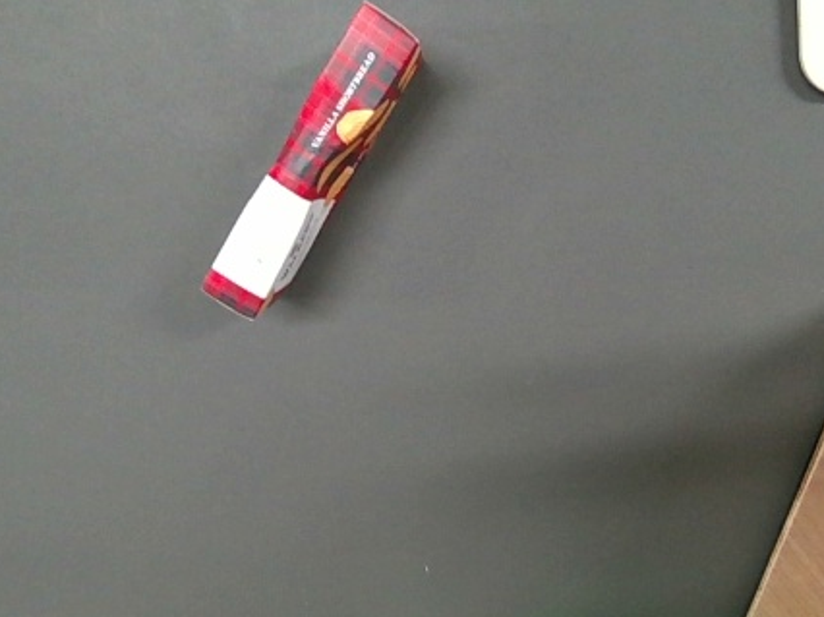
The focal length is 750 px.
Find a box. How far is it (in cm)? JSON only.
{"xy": [314, 161], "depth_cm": 47.9}
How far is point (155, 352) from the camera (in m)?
0.618
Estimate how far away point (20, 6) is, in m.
0.536
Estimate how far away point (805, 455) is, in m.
0.645
